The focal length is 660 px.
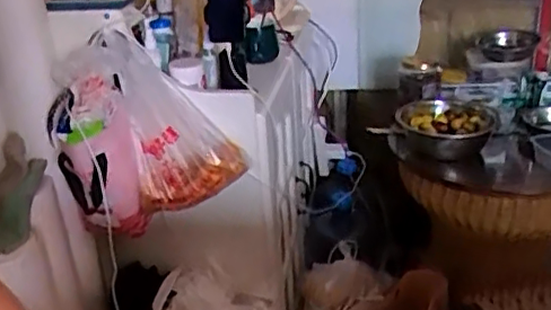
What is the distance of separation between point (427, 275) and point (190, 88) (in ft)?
2.265

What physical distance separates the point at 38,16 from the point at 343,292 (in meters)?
0.904

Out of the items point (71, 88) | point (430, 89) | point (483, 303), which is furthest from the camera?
point (430, 89)

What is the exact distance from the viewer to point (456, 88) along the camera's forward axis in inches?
67.37

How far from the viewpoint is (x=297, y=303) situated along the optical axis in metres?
1.579

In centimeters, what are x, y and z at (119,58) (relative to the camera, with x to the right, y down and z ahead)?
(-29.8, -18.5, 125.6)

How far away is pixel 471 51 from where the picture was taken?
179.9 cm

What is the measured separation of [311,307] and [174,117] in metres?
0.622

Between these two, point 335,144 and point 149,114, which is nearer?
point 149,114

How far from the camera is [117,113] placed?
115.5 centimetres

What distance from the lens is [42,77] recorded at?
1.224 metres

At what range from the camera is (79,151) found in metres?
1.159

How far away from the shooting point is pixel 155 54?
1.341 metres

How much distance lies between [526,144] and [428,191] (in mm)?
260

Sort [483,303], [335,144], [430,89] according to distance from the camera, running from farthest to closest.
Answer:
[335,144]
[430,89]
[483,303]

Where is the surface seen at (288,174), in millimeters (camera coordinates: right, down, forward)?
(33, 49, 1661)

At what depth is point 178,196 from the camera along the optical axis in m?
1.248

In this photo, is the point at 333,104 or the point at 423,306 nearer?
the point at 423,306

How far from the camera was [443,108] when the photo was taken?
5.629 feet

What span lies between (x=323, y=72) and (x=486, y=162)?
1.865ft

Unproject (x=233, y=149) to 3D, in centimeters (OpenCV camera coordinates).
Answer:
(-8.1, -1.1, 126.3)

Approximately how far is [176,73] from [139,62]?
0.155 meters
